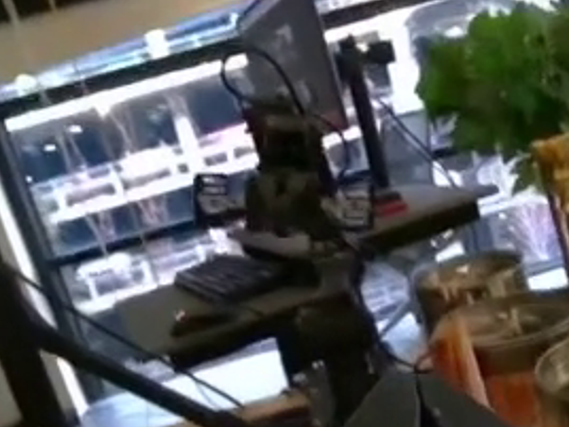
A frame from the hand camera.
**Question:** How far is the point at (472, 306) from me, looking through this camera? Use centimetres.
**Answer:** Approx. 35.6 centimetres

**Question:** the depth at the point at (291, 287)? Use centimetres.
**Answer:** Approx. 137.0 centimetres

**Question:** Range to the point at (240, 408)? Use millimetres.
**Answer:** Approx. 1002 millimetres

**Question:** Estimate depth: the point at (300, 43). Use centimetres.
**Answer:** Approx. 146.0 centimetres

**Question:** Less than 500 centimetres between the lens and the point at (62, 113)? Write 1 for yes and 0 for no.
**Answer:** 1

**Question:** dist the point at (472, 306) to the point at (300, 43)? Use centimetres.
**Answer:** Approx. 117.4 centimetres

